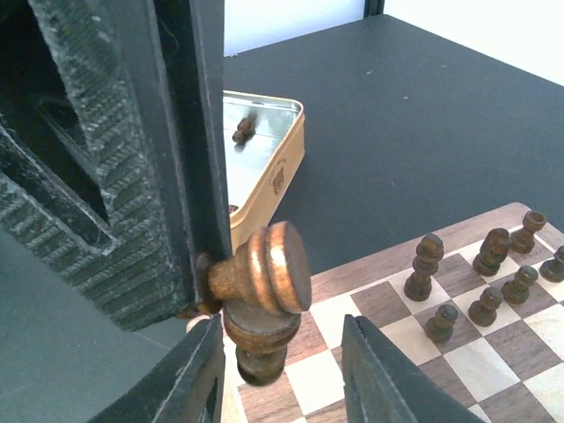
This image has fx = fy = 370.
Along the camera's viewing axis, pixel 427,161 is 0.397 meters out.
Of pixel 134,64 and pixel 560,35, the camera is closer to pixel 134,64.
The depth at pixel 301,360 is 0.230 meters.
For pixel 242,133 versus pixel 217,27, the deeper object is pixel 242,133.
The estimated depth of pixel 519,101 from the camera is 0.474 meters.
